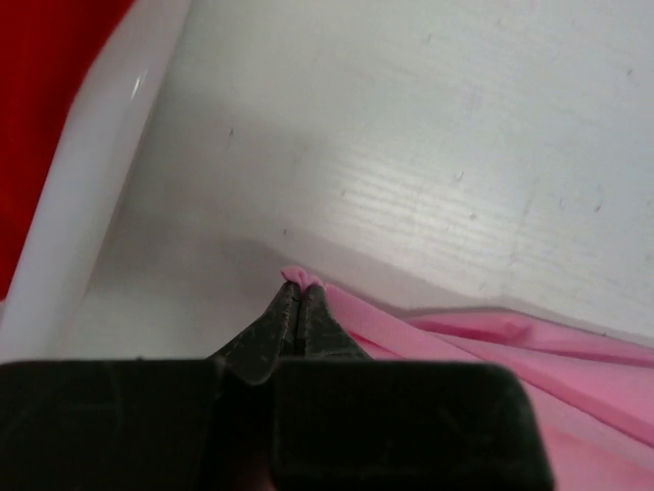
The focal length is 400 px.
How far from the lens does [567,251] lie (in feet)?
0.613

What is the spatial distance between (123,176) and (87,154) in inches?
0.66

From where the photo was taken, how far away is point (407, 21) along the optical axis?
17.1cm

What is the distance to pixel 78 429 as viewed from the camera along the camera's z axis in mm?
31

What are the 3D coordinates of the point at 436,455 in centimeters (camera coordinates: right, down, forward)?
(0.9, 1.5, 3.0)

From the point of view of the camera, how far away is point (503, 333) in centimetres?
18.9

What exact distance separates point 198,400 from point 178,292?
0.160 metres

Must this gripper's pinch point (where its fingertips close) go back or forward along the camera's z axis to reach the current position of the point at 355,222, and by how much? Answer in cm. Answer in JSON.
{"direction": "forward", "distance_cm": 3.4}

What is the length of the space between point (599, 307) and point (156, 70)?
228 millimetres

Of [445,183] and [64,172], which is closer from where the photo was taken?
[64,172]

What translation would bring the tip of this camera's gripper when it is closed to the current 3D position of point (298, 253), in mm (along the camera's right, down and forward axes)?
(-4, -15, 35)

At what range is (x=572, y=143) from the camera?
0.180 metres

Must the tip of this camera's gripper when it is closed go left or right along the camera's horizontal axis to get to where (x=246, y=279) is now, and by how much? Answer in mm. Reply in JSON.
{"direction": "left", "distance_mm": 28}

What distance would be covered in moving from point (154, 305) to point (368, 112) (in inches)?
5.18

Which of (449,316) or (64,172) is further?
(449,316)

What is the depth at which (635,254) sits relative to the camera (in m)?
0.188

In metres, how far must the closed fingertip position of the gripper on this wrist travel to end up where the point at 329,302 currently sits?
0.034

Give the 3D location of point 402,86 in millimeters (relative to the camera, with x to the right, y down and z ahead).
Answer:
(36, -71, 175)

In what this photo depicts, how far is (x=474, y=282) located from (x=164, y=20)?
176 millimetres

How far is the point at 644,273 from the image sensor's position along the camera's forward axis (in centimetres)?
18.9

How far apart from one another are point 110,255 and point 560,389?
8.60 inches

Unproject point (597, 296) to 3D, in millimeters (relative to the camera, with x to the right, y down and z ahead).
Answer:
(133, 22, 190)

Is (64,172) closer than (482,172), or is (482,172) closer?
(64,172)

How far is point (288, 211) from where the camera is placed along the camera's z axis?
18.2cm

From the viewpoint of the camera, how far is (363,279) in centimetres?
18.7
